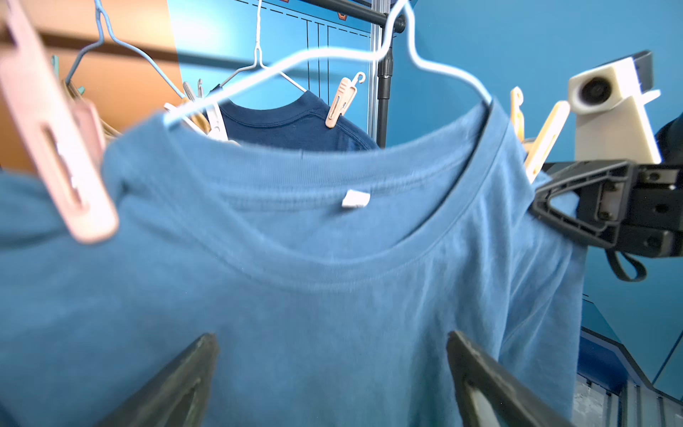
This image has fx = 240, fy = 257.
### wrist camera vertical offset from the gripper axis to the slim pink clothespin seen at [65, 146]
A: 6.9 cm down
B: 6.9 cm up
B: 6.9 cm up

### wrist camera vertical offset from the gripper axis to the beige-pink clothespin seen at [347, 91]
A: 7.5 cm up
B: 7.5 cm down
A: 7.5 cm up

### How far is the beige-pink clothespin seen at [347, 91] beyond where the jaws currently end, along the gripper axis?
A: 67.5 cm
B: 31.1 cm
B: 31.1 cm

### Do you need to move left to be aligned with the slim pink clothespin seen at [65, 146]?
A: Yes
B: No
A: Yes

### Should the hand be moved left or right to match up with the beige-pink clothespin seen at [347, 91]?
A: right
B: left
A: right

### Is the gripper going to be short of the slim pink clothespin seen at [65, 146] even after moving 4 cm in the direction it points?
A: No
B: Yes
A: No

